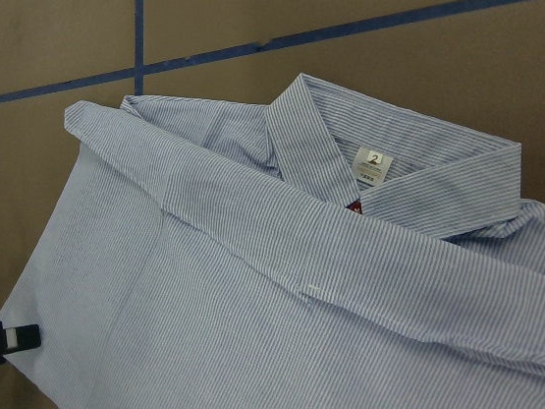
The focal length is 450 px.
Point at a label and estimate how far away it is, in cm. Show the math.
Pixel: (371, 165)
Edges: (353, 160), (386, 173)
Size in the image = √((386 - 353)² + (173 - 160)²) = 35 px
Actual size ≈ 2.5 cm
Depth = focal length × actual size / size in the image = 450 × 2.5 / 35 = 32.1 cm
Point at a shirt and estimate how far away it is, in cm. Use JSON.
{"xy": [203, 271], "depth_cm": 37.7}
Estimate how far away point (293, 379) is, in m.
0.335
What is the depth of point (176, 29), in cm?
42.6
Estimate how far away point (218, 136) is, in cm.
38.4
